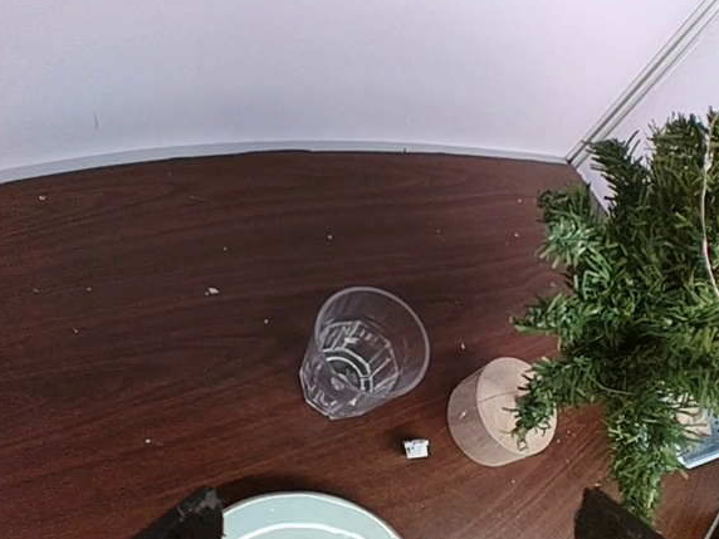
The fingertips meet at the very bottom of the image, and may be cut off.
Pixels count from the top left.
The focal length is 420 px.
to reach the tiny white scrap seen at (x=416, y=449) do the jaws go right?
yep
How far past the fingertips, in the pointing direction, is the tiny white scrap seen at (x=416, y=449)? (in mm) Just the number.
186
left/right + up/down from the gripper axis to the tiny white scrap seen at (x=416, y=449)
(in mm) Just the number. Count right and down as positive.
[14, 158]
